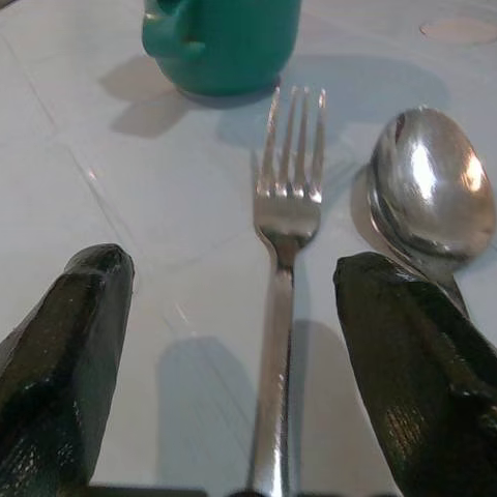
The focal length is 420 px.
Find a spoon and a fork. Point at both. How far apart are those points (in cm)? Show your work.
Spoon: at (433, 198), depth ≈ 13.0 cm
Fork: at (285, 268), depth ≈ 13.5 cm
Difference across the image ≈ 5.0 cm
Depth difference = 13.5 - 13.0 = 0.5 cm
Distance = √(difference across the image² + depth difference²) = √(5.0² + 0.5²) = 5.0 cm
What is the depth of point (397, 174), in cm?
14.0
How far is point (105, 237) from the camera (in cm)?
15.3
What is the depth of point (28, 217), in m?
0.163
